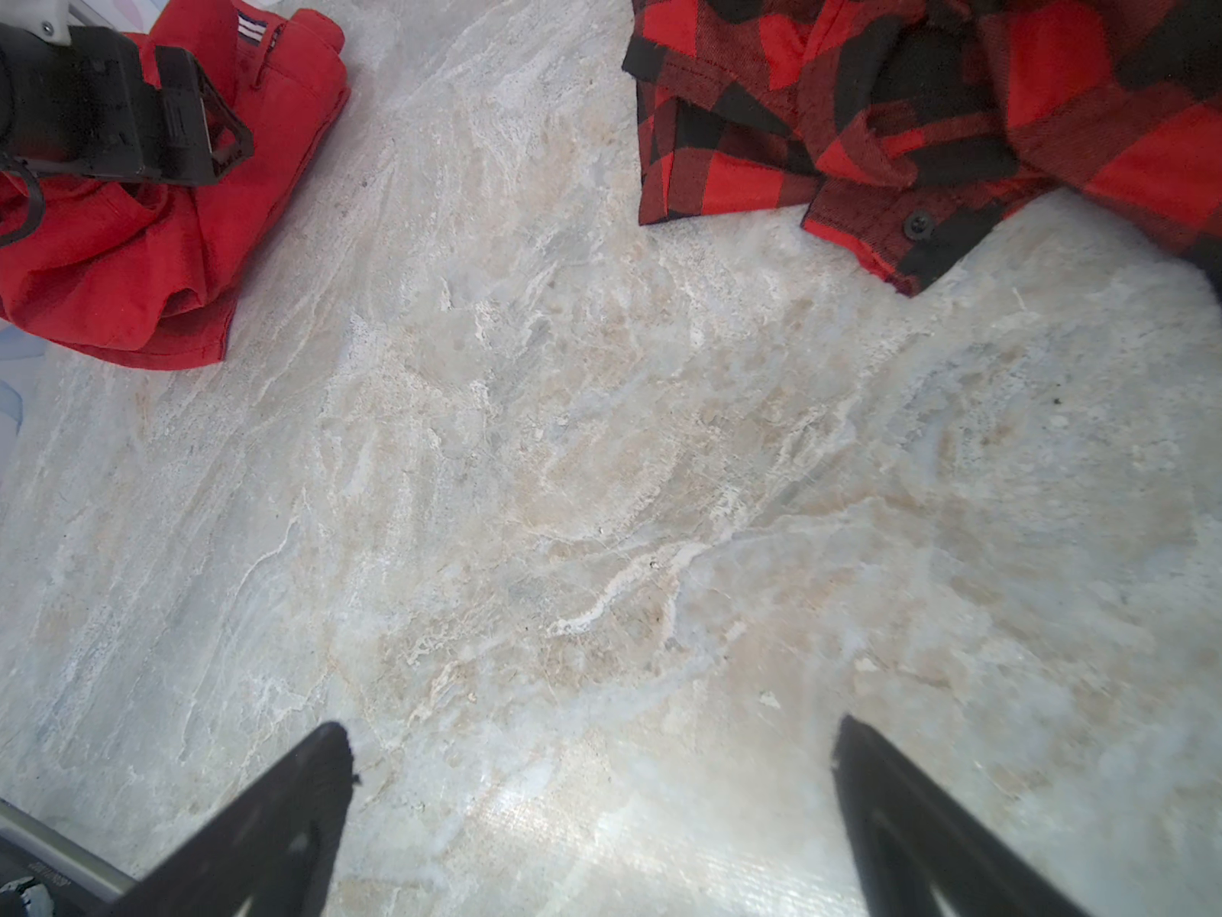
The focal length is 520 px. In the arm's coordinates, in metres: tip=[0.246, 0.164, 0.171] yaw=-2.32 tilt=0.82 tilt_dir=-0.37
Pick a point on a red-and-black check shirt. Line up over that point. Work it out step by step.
Red-and-black check shirt: pixel (1088, 120)
Going straight down, the gripper lands at: (721, 669)
Gap right in the picture ~ 0.154 m
Gap up in the picture ~ 0.184 m
Picture right, in the arm's axes = (cos(yaw), sin(yaw)) = (cos(-2.32), sin(-2.32)) = (-0.681, -0.732)
Picture up, in the arm's axes = (-sin(yaw), cos(yaw)) = (0.732, -0.681)
Move = gap right * picture right + gap up * picture up = 0.154 * (-0.681, -0.732) + 0.184 * (0.732, -0.681) = (0.030, -0.238) m
Target = tip + move = (0.246, 0.164) + (0.030, -0.238) = (0.276, -0.074) m
Length of the move = sqrt(0.030**2 + (-0.238)**2) = 0.240 m
Lined up to begin with (within 0.02 m)? 0.240 >= 0.02, so no
